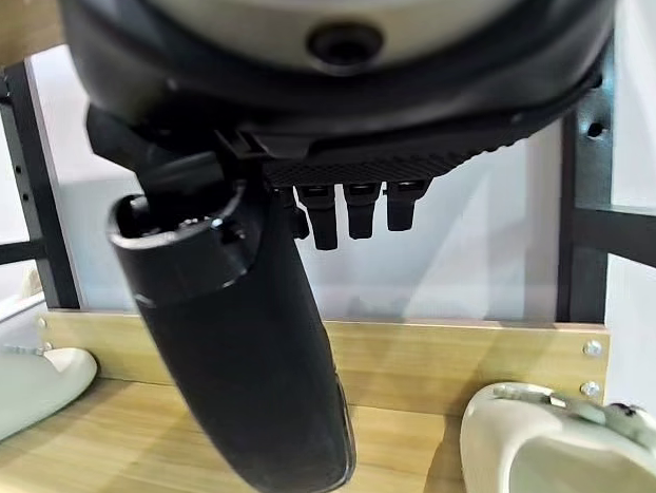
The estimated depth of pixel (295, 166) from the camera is 3 inches.
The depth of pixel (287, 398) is 3 inches.
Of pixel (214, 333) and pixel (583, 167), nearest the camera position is pixel (214, 333).
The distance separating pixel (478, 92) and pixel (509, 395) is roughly 11 inches.
